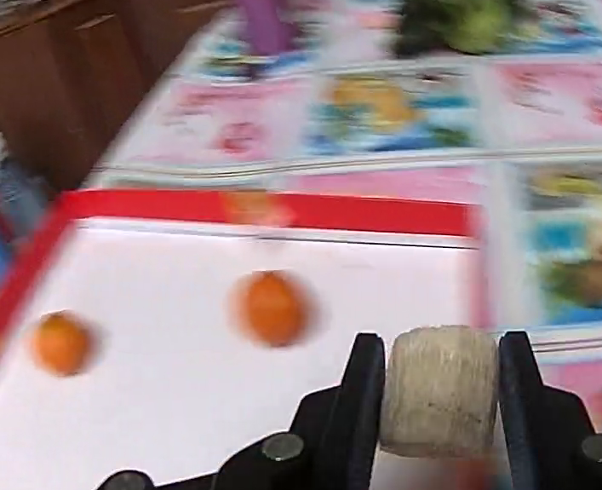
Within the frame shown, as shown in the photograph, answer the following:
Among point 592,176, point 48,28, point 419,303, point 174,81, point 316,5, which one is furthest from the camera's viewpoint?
point 48,28

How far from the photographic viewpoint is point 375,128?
374mm

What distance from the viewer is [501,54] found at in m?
0.42

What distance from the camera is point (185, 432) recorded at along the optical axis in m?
0.22

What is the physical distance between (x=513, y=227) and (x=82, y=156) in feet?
4.96

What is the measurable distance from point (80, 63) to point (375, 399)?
1.50 meters

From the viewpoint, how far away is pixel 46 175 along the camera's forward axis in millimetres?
1599

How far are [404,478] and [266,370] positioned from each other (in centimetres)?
8.0

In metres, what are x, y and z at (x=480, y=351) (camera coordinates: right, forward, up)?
(0.037, 0.103, -0.023)

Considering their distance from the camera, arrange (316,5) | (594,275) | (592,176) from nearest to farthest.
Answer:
(594,275) < (592,176) < (316,5)

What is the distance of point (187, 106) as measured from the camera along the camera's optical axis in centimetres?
45.5

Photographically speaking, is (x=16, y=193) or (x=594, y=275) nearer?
(x=594, y=275)

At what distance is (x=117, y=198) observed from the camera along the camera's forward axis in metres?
0.32

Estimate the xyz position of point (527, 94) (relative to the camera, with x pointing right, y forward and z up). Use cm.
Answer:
(17.2, 36.7, 11.8)

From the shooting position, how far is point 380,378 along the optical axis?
0.352 ft

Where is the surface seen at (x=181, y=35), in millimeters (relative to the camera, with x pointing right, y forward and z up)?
(-361, 1374, 572)

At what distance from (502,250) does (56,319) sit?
236 mm

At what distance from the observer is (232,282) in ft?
0.92

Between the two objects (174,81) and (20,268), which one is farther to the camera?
(174,81)

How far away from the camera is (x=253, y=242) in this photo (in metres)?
0.30

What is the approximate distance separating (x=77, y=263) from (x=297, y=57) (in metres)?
0.30

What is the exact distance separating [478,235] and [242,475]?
230 mm

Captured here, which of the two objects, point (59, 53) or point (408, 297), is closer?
point (408, 297)
